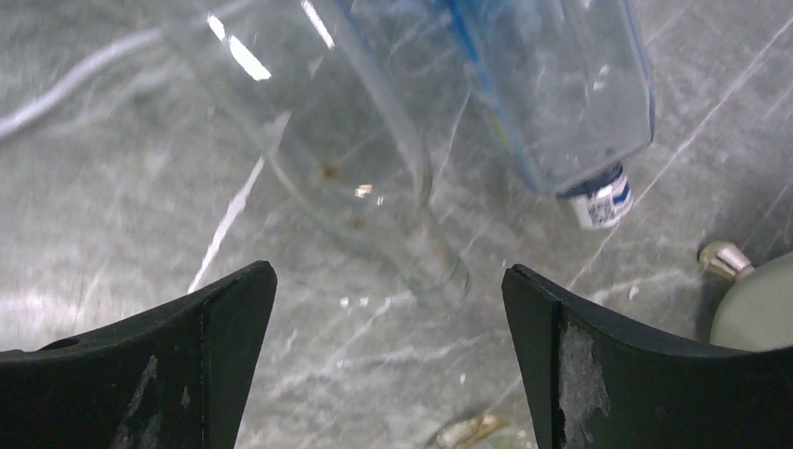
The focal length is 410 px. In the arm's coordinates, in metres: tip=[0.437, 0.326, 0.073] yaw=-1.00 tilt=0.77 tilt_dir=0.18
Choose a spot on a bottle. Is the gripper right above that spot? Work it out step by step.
Bottle: at (276, 53)
Where the gripper would land: (350, 239)
Gap right in the image: about -0.033 m
Gap up in the image: about 0.088 m
Image right, in the arm's axes = (cos(yaw), sin(yaw)) = (cos(-1.00), sin(-1.00)) = (0.540, -0.841)
Image up, in the arm's axes = (-sin(yaw), cos(yaw)) = (0.841, 0.540)
Move = gap right * image right + gap up * image up = -0.033 * (0.540, -0.841) + 0.088 * (0.841, 0.540) = (0.056, 0.075) m
Goal = tip + move = (0.437, 0.326) + (0.056, 0.075) = (0.493, 0.401) m
Length of the move = sqrt(0.056^2 + 0.075^2) = 0.094 m
Lined up (within 0.02 m)? 0.094 >= 0.02, so no
